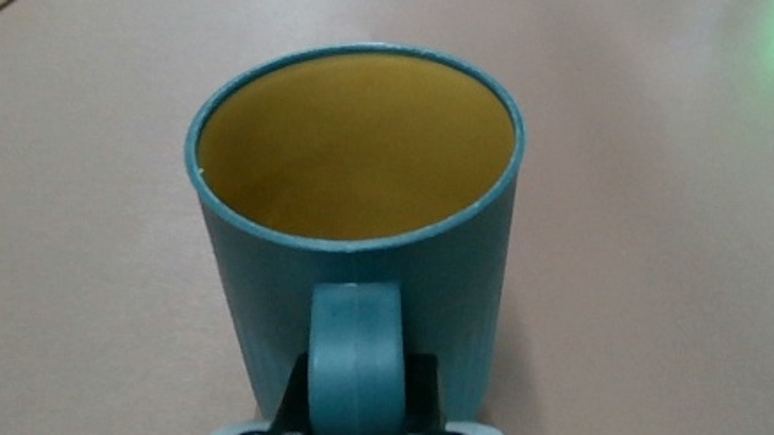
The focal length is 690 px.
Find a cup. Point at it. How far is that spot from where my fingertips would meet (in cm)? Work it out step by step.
Where the fingertips would meet: at (365, 394), depth: about 16.4 cm
Cup: at (354, 167), depth: about 20.9 cm
Ahead = object depth - fingertip depth = 20.9 - 16.4 = 4.5 cm
Right of the fingertips: about -0.6 cm
Down from the fingertips: about -5.3 cm
Total distance = sqrt(ahead^2 + right^2 + down^2) = sqrt(4.5^2 + (-0.6)^2 + (-5.3)^2) = 7.0 cm
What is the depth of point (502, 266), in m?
0.173
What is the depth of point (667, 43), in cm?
53.5
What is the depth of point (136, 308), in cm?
24.2
